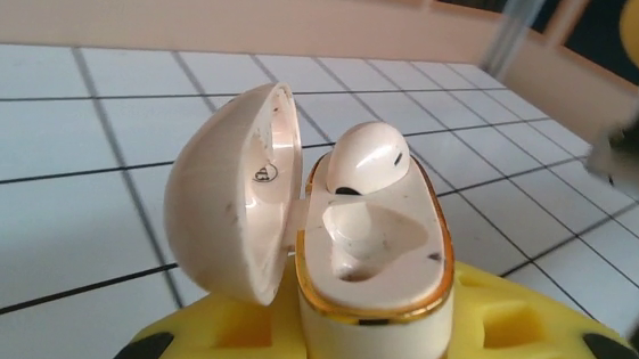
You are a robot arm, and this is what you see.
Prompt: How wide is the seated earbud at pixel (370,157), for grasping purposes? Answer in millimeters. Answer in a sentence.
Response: The span of the seated earbud at pixel (370,157) from edge to edge is 15 mm.

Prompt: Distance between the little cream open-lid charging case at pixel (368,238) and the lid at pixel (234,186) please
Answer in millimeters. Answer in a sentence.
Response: Measured in 3D, the distance from the little cream open-lid charging case at pixel (368,238) to the lid at pixel (234,186) is 24 mm.

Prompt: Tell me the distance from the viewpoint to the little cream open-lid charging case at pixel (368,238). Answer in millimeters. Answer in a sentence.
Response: The camera is separated from the little cream open-lid charging case at pixel (368,238) by 72 mm.

